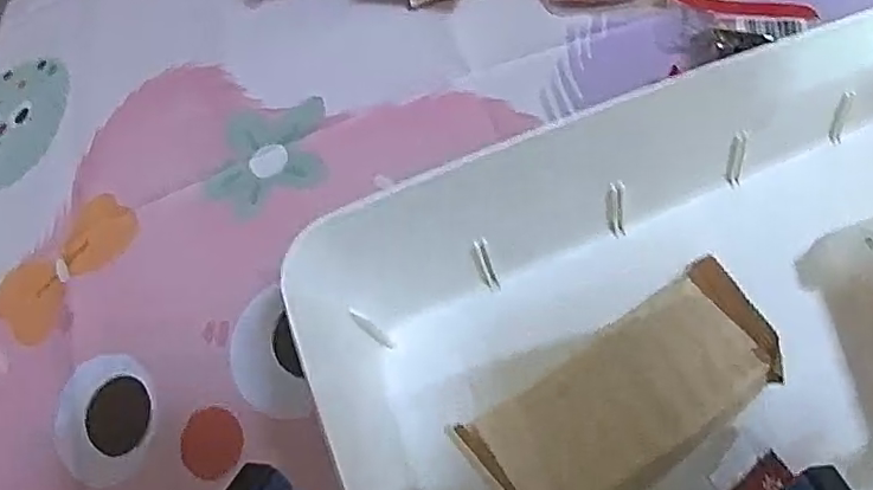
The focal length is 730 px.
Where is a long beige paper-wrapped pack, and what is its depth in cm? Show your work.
Pixel: (596, 430)
Edges: (587, 344), (671, 467)
Span in the image = sqrt((671 - 587)^2 + (467 - 344)^2) = 149 px
Physical span: about 6.0 cm
Distance from the camera = focal length * physical span / span in the image = 730 * 6.0 / 149 = 29.4 cm
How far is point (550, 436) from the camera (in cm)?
27.9
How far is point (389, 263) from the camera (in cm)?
27.7
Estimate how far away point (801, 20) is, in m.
0.364
